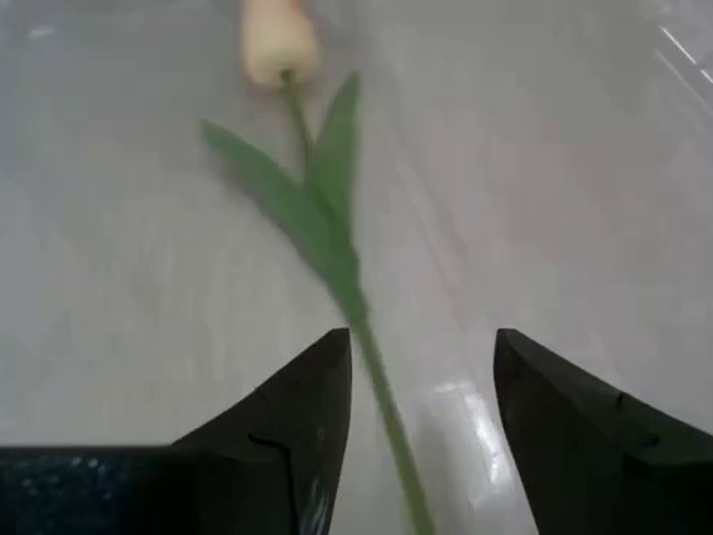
Compute the depth of the point at [514, 104] in camera coordinates. (Unit: centimeters) 22 centimeters.
The point at [165, 101] — depth in centimeters? 23 centimeters.
Which has the larger distance to the camera, the point at [259, 156] or the point at [444, 45]? The point at [444, 45].
Please tell me the depth of the point at [370, 385] as seen from the camera. (Unit: centimeters) 16 centimeters.
